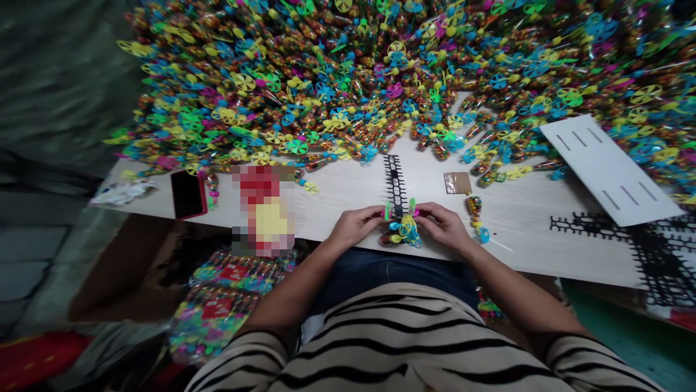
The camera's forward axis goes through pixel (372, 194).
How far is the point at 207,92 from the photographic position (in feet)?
1.377

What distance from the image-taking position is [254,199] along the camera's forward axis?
1.666ft

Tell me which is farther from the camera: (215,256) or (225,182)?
(215,256)

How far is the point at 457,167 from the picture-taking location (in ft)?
1.340

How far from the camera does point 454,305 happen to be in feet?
0.857

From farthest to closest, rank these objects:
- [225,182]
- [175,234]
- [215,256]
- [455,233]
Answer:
[175,234]
[215,256]
[225,182]
[455,233]

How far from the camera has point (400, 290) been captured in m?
0.302

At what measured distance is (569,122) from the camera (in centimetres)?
37.9

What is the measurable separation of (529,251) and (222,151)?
78.5 centimetres

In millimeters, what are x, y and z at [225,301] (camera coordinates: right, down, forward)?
(-500, 484, 590)

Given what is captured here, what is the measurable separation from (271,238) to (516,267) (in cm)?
52.4

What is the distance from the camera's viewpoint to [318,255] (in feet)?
0.915

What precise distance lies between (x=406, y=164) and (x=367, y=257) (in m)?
0.306

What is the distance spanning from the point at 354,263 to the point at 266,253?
200mm

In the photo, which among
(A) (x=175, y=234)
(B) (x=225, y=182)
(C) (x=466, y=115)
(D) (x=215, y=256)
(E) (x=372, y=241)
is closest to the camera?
(E) (x=372, y=241)

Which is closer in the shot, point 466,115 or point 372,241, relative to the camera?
point 372,241

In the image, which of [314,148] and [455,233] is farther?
[314,148]

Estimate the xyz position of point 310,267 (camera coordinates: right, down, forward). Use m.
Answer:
(-0.095, 0.152, 0.270)

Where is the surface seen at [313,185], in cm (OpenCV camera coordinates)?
(-14.0, -2.8, 41.4)

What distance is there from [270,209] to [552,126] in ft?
2.516

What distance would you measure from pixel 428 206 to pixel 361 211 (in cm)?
11.7

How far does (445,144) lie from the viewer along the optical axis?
41.9 cm

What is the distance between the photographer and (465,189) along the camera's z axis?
1.277 ft
